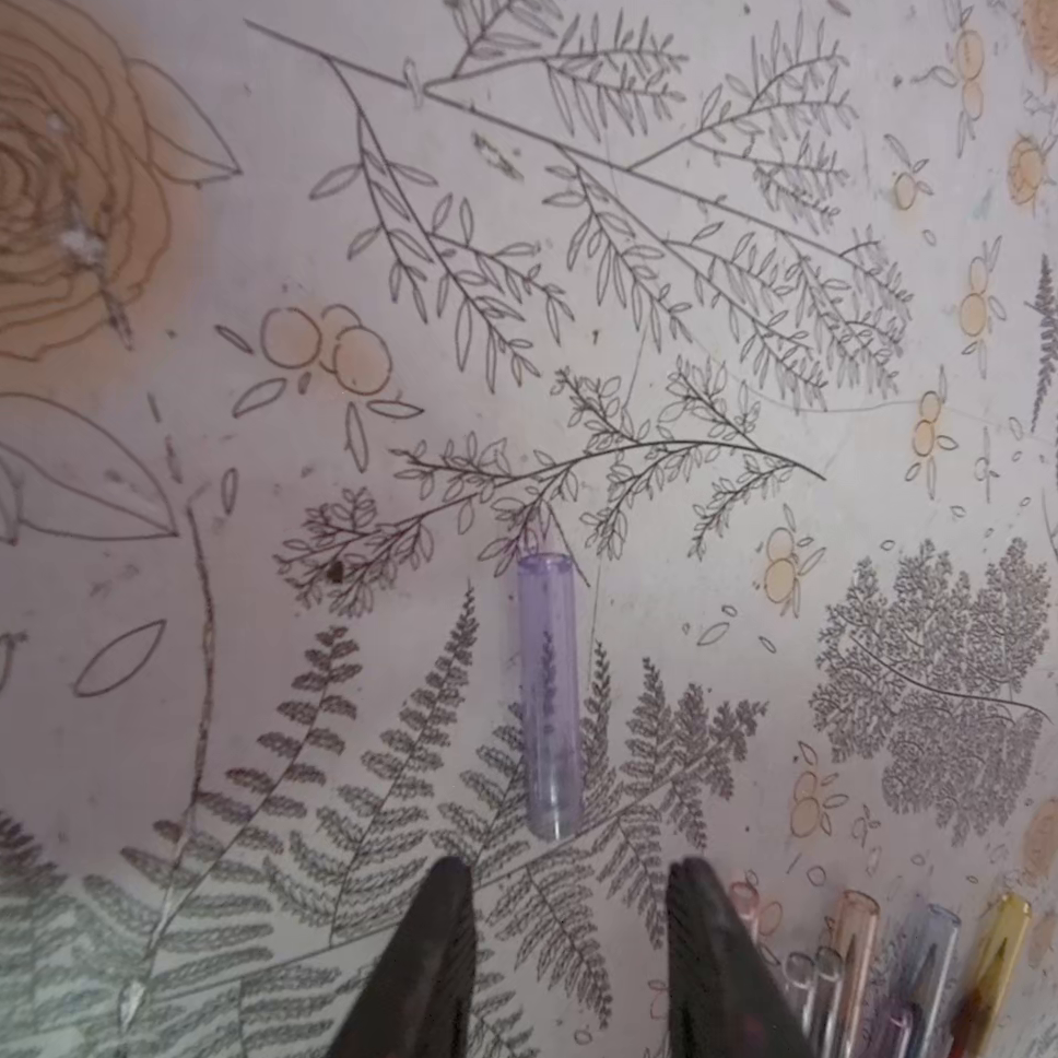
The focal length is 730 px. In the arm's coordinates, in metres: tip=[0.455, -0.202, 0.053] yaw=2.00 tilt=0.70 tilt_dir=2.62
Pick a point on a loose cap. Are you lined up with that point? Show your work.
Loose cap: pixel (548, 693)
Spot straight below the gripper: (456, 769)
Offset right in the picture ≈ 0.016 m
Offset up in the picture ≈ 0.010 m
Picture right, in the arm's axes = (cos(yaw), sin(yaw)) = (cos(2.00), sin(2.00)) = (-0.416, 0.909)
Picture up, in the arm's axes = (-sin(yaw), cos(yaw)) = (-0.909, -0.416)
Move = offset right × picture right + offset up × picture up = 0.016 × (-0.416, 0.909) + 0.010 × (-0.909, -0.416) = (-0.016, 0.010) m
Target = tip + move = (0.455, -0.202) + (-0.016, 0.010) = (0.439, -0.192) m
Distance to move = √((-0.016)² + 0.010²) = 0.019 m
Lined up (within 0.02 m)? 0.019 < 0.02, so yes
